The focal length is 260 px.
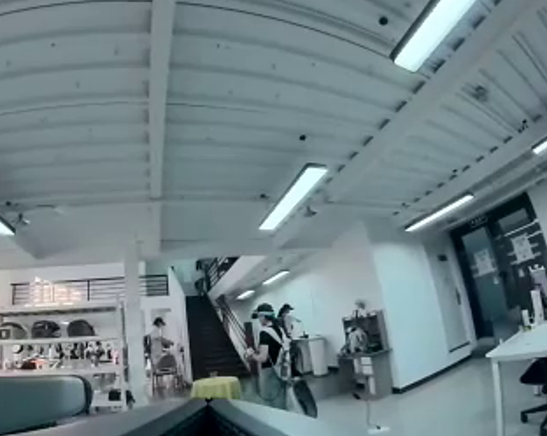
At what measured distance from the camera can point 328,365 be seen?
481.1 cm

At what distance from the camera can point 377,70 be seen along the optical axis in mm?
1986

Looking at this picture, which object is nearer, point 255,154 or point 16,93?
point 16,93

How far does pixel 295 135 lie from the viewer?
8.230ft

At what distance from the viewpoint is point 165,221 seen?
11.159 ft

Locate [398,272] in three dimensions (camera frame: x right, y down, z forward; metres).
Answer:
(2.162, 0.855, 4.419)

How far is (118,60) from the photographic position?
1.404 metres

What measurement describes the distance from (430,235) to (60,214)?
6.292 metres

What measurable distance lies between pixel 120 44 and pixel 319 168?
1.695 meters

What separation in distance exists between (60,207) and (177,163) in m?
1.364

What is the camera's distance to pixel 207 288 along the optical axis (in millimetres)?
5641

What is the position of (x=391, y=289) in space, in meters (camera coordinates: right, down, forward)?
(1.965, 1.101, 4.192)

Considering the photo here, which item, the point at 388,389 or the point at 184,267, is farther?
the point at 184,267

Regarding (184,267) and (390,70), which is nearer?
(390,70)

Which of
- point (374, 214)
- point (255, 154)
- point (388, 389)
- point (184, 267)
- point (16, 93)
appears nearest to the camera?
point (16, 93)

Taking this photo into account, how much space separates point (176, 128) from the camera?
2072mm

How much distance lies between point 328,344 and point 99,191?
482.2 centimetres

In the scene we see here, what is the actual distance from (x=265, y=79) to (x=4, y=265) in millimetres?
4554

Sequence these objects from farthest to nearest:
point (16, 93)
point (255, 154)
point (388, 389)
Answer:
1. point (388, 389)
2. point (255, 154)
3. point (16, 93)

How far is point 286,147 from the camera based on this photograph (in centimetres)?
264.3

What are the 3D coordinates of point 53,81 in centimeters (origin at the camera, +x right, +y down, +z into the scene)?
(-135.1, -98.2, 131.4)

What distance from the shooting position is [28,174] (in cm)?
186.6

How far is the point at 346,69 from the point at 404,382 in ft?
13.630
